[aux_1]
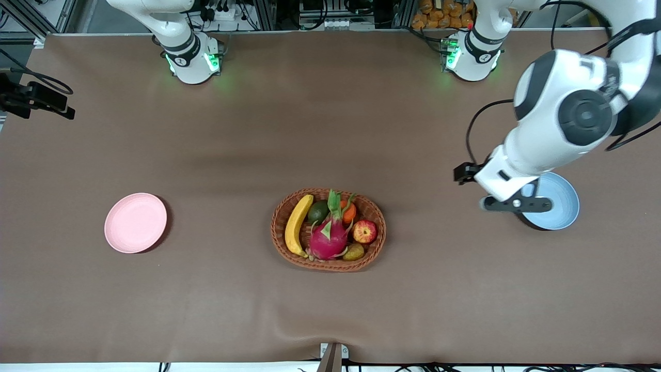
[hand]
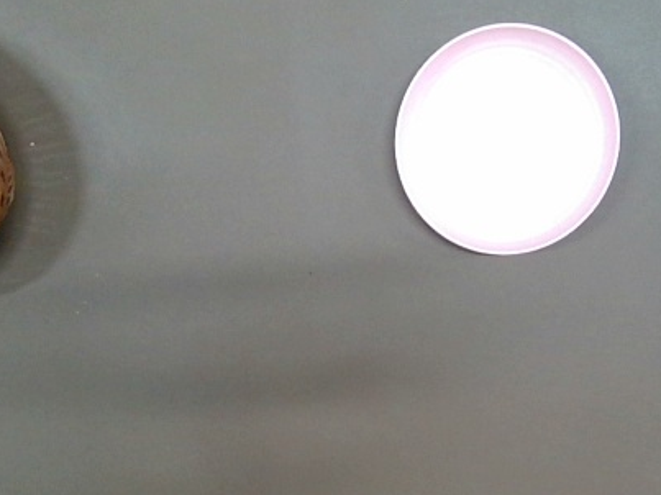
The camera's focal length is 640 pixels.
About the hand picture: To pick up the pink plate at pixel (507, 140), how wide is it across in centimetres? 20 cm.
